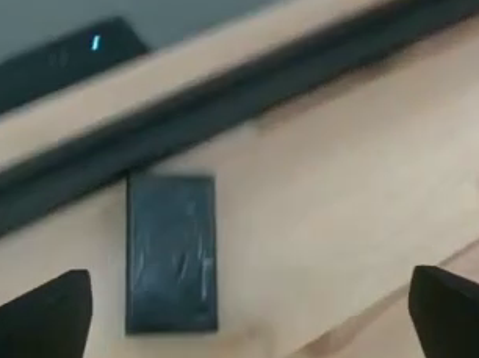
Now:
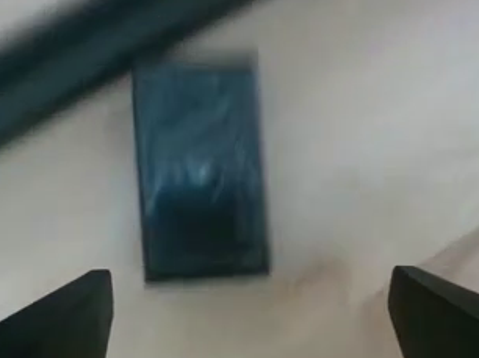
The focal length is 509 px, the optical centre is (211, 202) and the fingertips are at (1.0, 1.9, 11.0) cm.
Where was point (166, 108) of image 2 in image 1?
[150, 206]
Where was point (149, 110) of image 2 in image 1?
[138, 206]
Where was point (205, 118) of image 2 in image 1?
[177, 214]
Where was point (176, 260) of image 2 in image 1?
[149, 316]
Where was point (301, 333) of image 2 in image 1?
out of view
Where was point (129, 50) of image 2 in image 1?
[125, 162]
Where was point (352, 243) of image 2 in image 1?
[278, 312]
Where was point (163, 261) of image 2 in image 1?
[140, 317]
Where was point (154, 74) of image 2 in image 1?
[142, 180]
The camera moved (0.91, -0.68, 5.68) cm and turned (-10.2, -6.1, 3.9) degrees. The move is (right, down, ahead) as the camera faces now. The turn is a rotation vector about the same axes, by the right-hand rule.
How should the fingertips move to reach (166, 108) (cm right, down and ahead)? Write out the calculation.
Match in image 1: (150, 206)
Lens distortion: small
Without the rotation = (150, 206) rotated by (10.2, 6.1, -3.9) degrees = (201, 117)
Shift in x = 201 - 166 = 35 px
Pixels from centre = 201 - 211 = -10 px
Depth = (focal length * move right - pixels from centre * move ahead) / shift = (509 * 0.91 - (-10) * 5.68) / 35 = (463.19 - (-56.8)) / 35 = 519.99 / 35 = 14.9 cm
Right of the camera = (x - centre x) * depth / focal length = (166 - 211) * 14.9 / 509 = -1.3 cm
Down from the camera = (y - centre y) * depth / focal length = (108 - 202) * 14.9 / 509 = -2.8 cm
Offset = (right, down, depth) - fingertips = (-1.3, -2.8, 14.9) - (1.0, 1.9, 11.0) = (-2.3, -4.7, 3.9) cm
Would closing now pinch that exact spot? no
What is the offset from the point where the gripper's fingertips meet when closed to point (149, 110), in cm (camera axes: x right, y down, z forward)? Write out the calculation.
Match in image 1: (138, 206)
Lens distortion: small
Without the rotation = (138, 206) rotated by (10.2, 6.1, -3.9) degrees = (189, 118)
Shift in x = 189 - 149 = 40 px
Pixels from centre = 189 - 211 = -22 px
Depth = (focal length * move right - pixels from centre * move ahead) / shift = (509 * 0.91 - (-22) * 5.68) / 40 = (463.19 - (-124.96)) / 40 = 588.15 / 40 = 14.7 cm
Right of the camera = (x - centre x) * depth / focal length = (149 - 211) * 14.7 / 509 = -1.8 cm
Down from the camera = (y - centre y) * depth / focal length = (110 - 202) * 14.7 / 509 = -2.7 cm
Offset = (right, down, depth) - fingertips = (-1.8, -2.7, 14.7) - (1.0, 1.9, 11.0) = (-2.8, -4.6, 3.7) cm
Would closing now pinch that exact spot? no
